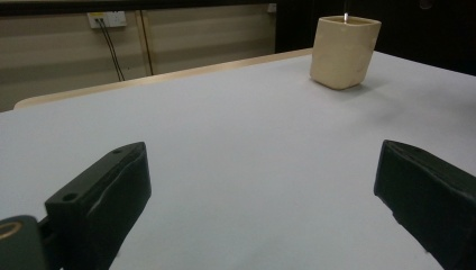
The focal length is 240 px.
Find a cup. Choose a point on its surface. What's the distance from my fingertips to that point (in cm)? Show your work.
Where the fingertips would meet: pixel (259, 151), depth ≈ 11.4 cm
Cup: pixel (346, 39), depth ≈ 38.0 cm
Forward = object depth - fingertip depth = 38.0 - 11.4 = 26.6 cm
Right of the fingertips ≈ 16.0 cm
Down from the fingertips ≈ -15.7 cm
Distance = sqrt(forward^2 + right^2 + down^2) = sqrt(26.6^2 + 16.0^2 + (-15.7)^2) = 34.8 cm
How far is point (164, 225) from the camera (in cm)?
20.1
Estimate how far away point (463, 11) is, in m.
0.72
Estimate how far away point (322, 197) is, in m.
0.23
